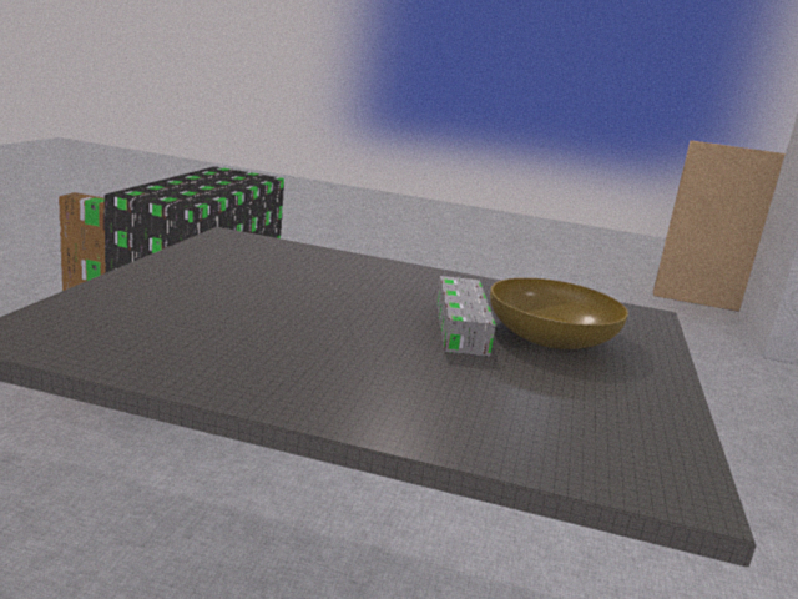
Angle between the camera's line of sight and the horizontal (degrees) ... 19
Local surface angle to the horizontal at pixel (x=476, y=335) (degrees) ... 90
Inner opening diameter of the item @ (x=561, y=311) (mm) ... 215
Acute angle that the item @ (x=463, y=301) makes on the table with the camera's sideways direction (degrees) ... 90
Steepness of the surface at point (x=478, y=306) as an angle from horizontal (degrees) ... 0
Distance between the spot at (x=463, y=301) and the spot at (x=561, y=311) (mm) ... 221
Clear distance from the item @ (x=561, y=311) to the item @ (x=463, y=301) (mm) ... 8
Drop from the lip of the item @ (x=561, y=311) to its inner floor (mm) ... 56
